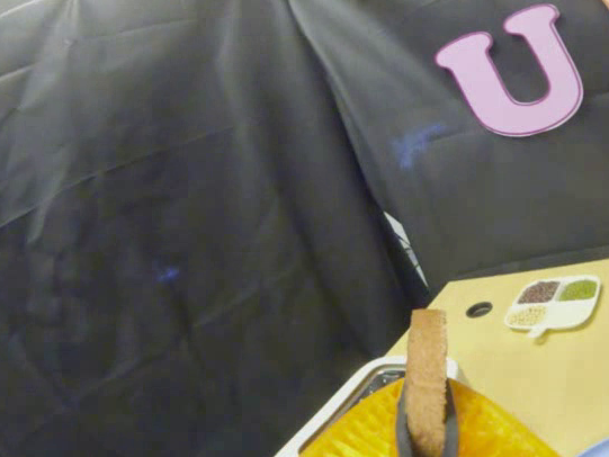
Question: What is the depth value of the spot at (379, 262)?
[A] 199.1 cm
[B] 101.3 cm
Answer: B

Question: distance camera the spot at (160, 122)
[A] 85.1 cm
[B] 18.5 cm
[C] 39.6 cm
[D] 182.8 cm
Answer: A

Question: how far away is the spot at (343, 6) from the spot at (496, 239)
[A] 68.8 cm
[B] 97.6 cm
[C] 138.6 cm
Answer: B

Question: I want to know how far the spot at (233, 286) is from the camera.
[A] 45.8 cm
[B] 156.4 cm
[C] 84.6 cm
[D] 288.9 cm
Answer: C

Question: how far the spot at (379, 262) from the spot at (456, 213)
[A] 94.6 cm
[B] 26.8 cm
[C] 50.4 cm
[D] 177.7 cm
Answer: B

Question: How far from the spot at (233, 286) is the spot at (160, 122)?
[A] 130.5 cm
[B] 212.5 cm
[C] 80.1 cm
[D] 49.2 cm
Answer: D

Question: What is the distance between the camera and the spot at (496, 239)?
[A] 49.7 cm
[B] 89.4 cm
Answer: B

